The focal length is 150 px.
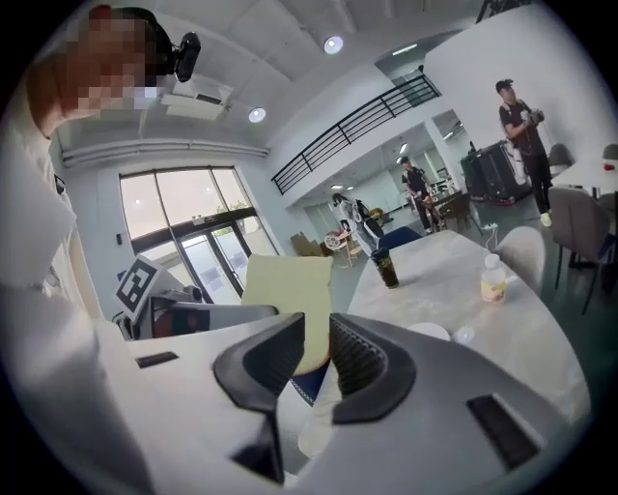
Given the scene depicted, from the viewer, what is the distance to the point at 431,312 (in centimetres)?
37.0

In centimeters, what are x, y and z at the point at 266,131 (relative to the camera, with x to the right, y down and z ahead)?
(-159.1, -391.9, 420.4)

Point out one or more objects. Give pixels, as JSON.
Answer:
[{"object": "bread", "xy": [287, 295]}]

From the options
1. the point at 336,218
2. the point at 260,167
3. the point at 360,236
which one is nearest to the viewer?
the point at 360,236

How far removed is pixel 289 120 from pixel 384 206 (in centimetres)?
486.1

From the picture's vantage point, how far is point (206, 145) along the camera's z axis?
9.585ft

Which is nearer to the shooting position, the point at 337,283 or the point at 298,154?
the point at 337,283

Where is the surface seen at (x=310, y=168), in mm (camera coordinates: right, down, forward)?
(-76, -2380, 4317)

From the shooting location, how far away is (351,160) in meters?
3.66

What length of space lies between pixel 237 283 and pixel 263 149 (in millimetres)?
4601

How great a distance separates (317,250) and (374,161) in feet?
12.03

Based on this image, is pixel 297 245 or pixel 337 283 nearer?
pixel 337 283

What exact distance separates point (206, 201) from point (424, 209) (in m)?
5.07

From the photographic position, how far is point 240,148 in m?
3.85

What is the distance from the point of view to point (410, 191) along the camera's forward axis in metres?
2.36

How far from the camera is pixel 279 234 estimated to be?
177.77 inches

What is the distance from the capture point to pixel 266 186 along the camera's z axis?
15.603 ft

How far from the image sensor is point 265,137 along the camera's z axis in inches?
177.39
